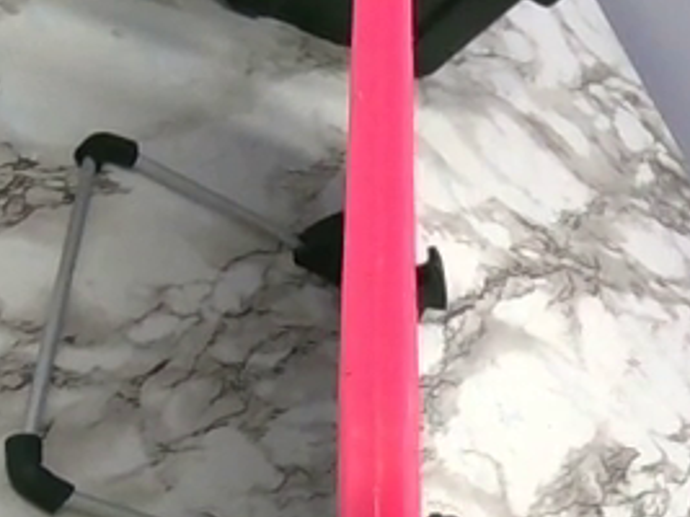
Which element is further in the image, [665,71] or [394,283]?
[665,71]

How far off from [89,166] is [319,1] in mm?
176

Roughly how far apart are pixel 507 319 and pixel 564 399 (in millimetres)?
52

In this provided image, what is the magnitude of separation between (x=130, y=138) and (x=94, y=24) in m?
0.06

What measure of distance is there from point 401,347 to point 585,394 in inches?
18.50

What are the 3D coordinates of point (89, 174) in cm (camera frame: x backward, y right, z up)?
(-39.4, -9.3, 2.9)

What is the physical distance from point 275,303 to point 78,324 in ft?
0.30

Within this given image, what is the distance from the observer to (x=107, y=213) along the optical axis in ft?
1.28

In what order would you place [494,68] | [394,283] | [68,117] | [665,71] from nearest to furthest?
[394,283]
[68,117]
[494,68]
[665,71]

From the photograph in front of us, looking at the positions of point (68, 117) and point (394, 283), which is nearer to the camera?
point (394, 283)

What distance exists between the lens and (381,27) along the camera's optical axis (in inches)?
4.15

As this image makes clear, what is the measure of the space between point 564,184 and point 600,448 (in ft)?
0.65

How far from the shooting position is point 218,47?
48.9cm

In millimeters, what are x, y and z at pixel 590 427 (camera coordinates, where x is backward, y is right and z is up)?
(-522, 130, -89)

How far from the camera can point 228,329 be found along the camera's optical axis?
15.57 inches

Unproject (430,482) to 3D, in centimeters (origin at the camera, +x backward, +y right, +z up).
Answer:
(-42.0, 3.6, -9.5)

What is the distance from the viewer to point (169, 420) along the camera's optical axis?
1.160ft

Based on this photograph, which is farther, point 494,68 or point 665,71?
point 665,71

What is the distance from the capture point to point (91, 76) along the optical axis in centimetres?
42.5

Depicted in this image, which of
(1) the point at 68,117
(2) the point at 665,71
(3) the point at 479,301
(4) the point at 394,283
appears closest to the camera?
(4) the point at 394,283

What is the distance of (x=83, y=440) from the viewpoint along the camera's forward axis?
0.33 m

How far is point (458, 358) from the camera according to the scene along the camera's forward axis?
0.48 m

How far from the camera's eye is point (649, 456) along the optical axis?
0.54m
